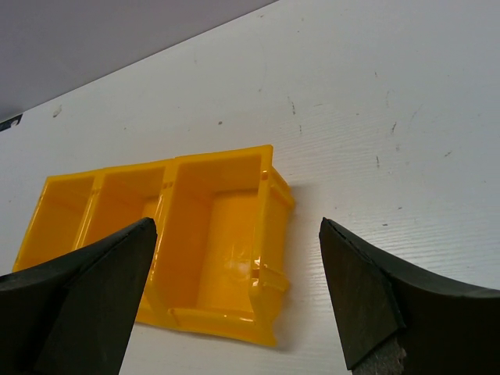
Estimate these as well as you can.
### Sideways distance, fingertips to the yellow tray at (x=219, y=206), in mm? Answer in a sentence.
For the fingers to line up with the yellow tray, the hand should shift 33 millimetres left.

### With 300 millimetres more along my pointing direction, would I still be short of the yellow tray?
no

